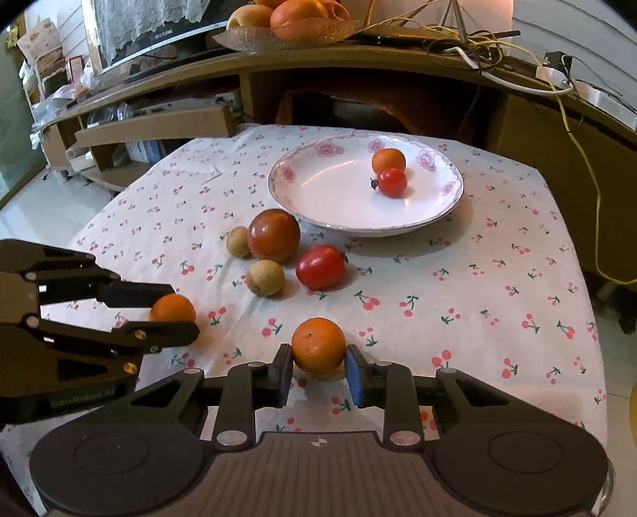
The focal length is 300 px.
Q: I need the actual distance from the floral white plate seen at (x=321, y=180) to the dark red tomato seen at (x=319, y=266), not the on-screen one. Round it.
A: 14cm.
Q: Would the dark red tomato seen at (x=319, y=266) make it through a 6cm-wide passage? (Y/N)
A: Y.
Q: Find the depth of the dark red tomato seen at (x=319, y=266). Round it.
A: 20cm.
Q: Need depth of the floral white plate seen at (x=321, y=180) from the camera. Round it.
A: 30cm.
